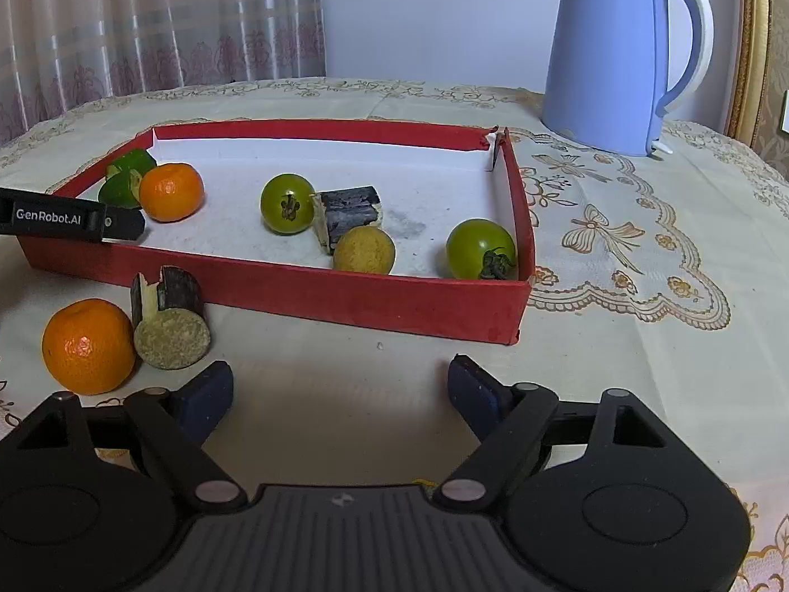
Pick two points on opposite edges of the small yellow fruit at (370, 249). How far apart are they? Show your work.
Actual span ≈ 2.8 cm
Endpoints: (336, 247), (395, 251)
Span in the image = √((395 − 336)² + (251 − 247)²) = 59 px
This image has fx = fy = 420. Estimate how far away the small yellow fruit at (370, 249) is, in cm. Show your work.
Distance from the camera = focal length × actual span / span in the image = 420 × 2.8 / 59 = 19.9 cm
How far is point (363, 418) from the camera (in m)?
0.147
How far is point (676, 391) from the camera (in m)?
0.138
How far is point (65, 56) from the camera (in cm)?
76.9
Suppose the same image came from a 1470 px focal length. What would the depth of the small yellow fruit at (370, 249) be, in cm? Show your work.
Distance from the camera = focal length × actual span / span in the image = 1470 × 2.8 / 59 = 69.8 cm
